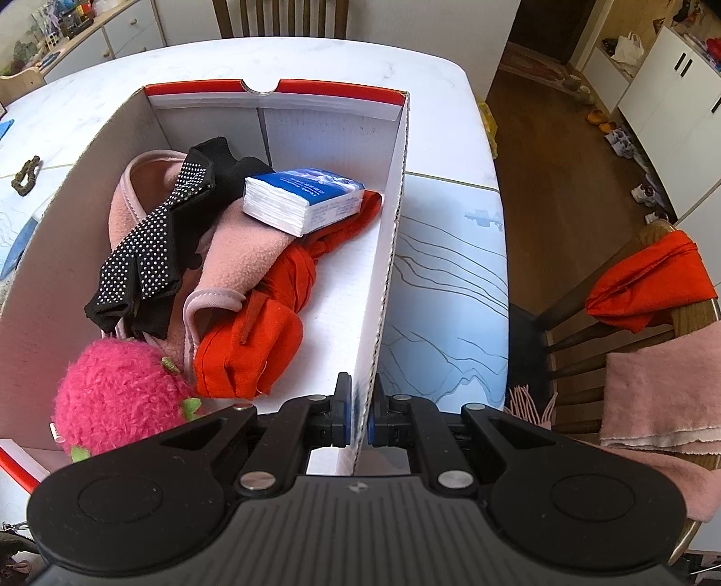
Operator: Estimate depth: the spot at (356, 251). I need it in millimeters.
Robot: Around 255 millimetres.
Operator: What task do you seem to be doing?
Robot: Handling items in a box
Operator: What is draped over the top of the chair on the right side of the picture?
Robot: A red-orange cloth
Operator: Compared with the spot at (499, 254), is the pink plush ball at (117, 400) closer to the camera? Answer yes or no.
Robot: Yes
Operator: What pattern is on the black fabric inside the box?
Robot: Part of the black fabric has small white polka dots.
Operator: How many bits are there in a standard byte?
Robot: Eight bits
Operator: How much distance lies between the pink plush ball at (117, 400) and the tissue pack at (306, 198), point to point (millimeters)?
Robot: My estimate is 153 millimetres.
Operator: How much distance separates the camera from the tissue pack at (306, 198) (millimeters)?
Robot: The tissue pack at (306, 198) sits about 190 millimetres away.
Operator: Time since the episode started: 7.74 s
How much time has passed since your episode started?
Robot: 7.74 seconds have passed since the episode started.
